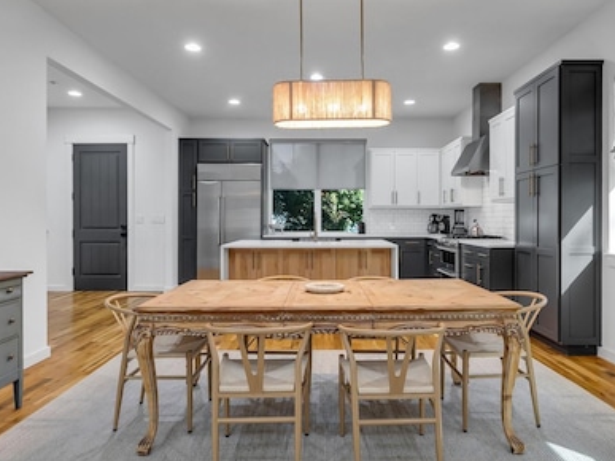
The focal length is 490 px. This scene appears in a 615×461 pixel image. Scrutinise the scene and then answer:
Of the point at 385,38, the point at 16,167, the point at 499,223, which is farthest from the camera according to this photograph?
the point at 499,223

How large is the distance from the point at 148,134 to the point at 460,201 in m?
5.00

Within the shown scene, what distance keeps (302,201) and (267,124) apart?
141 centimetres

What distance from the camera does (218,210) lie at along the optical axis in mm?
8024

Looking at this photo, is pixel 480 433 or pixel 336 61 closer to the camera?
pixel 480 433

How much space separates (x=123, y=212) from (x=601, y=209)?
682 centimetres

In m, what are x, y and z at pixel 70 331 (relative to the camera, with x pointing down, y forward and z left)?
(1.07, 5.35, 2.48)

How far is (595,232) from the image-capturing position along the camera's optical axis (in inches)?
159

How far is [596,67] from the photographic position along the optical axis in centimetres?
401

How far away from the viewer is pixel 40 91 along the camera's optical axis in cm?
430

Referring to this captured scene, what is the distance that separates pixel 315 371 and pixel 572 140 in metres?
2.87

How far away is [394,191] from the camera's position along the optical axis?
8032 mm

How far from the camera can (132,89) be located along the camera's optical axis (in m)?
6.26

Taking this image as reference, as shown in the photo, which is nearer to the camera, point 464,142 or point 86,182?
point 464,142

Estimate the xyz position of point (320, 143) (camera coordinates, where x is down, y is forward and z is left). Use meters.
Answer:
(-1.43, 8.25, -0.23)

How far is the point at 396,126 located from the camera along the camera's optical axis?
329 inches

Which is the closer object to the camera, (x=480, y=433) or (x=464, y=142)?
(x=480, y=433)

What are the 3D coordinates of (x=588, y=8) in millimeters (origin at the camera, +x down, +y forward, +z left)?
(-1861, 4063, -2371)

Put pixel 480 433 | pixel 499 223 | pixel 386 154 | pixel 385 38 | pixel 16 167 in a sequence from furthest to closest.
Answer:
pixel 386 154, pixel 499 223, pixel 385 38, pixel 16 167, pixel 480 433

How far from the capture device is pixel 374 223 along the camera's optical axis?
830 cm

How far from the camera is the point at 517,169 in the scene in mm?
4958

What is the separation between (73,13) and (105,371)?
119 inches

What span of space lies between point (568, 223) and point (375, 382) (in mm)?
2667
